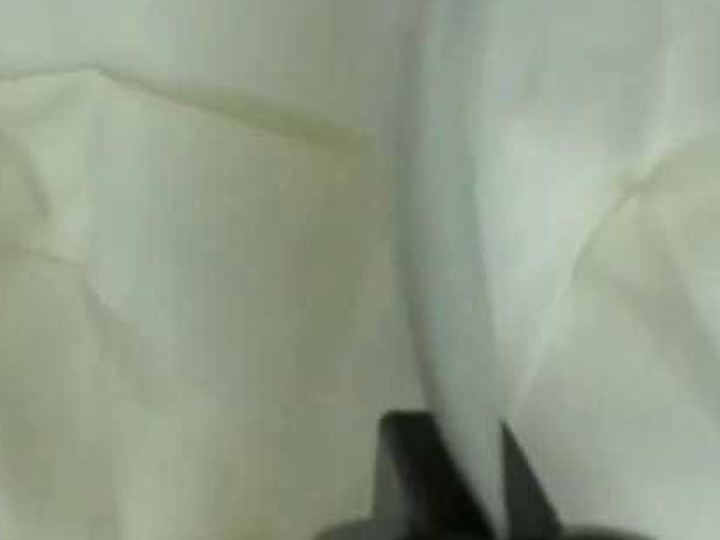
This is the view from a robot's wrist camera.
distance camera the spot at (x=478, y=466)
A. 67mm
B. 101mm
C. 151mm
C
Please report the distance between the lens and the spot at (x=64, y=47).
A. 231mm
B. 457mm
A
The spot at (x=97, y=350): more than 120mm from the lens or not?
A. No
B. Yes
B
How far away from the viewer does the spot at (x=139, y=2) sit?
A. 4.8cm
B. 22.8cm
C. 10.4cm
B
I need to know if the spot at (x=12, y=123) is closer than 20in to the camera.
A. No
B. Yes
B
